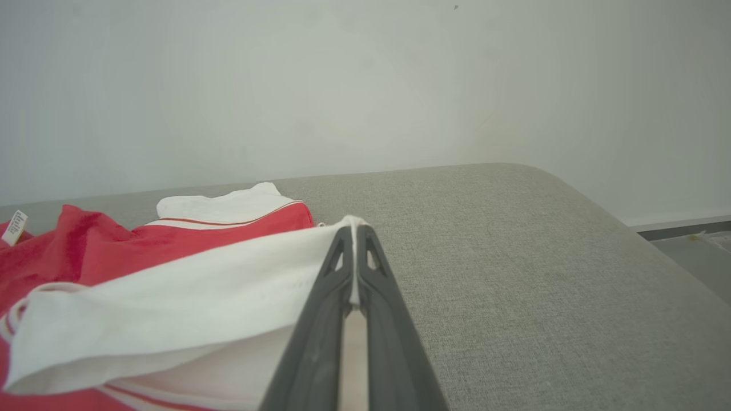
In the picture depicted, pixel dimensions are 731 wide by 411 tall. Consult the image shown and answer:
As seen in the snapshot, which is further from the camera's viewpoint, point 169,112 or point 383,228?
point 169,112

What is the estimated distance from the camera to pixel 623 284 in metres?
0.212

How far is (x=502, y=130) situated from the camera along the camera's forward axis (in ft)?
1.772

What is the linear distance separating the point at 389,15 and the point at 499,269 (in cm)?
42.8

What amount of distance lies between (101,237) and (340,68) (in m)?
0.404

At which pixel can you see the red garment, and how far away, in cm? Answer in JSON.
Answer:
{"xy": [114, 242], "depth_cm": 23.1}

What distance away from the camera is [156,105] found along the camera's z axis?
47.1cm

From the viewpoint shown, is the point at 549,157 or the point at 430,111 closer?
the point at 430,111

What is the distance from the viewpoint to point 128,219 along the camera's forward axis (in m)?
0.307

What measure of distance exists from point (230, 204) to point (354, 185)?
0.490 feet

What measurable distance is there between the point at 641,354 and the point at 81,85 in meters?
0.775

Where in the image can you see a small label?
(14, 228)

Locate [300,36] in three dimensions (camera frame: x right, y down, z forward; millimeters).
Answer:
(-104, -304, 438)

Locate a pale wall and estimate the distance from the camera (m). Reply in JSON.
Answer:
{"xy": [365, 85], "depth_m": 0.482}

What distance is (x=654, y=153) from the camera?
1.940 ft

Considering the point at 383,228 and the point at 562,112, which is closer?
the point at 383,228

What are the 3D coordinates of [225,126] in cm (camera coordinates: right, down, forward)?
(-25.2, -18.1, 49.8)

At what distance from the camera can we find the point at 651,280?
0.704 ft

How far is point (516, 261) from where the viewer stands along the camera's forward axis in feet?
0.761

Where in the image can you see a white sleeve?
(172,285)

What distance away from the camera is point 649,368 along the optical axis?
0.515ft
